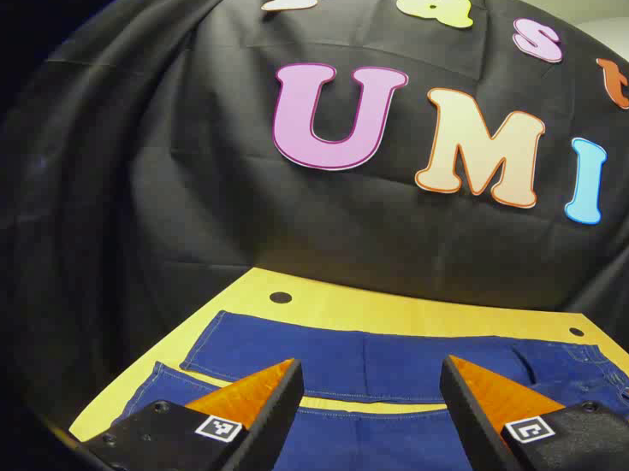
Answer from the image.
Query: How far is it from the surface at (286, 157) over to the surface at (216, 349)?
Result: 470 mm.
Query: Find the real distance, not the image one, between the surface at (324, 180) and the surface at (500, 337).
Result: 595 mm.
Query: Can you tell how far the surface at (525, 156) is from the camera?
Result: 502 mm.
Query: The surface at (264, 242) further away than the surface at (216, 349)? True or false?
Result: True.
Query: does the surface at (286, 157) exceed 400 mm in distance from the camera
True or false?
Result: True.
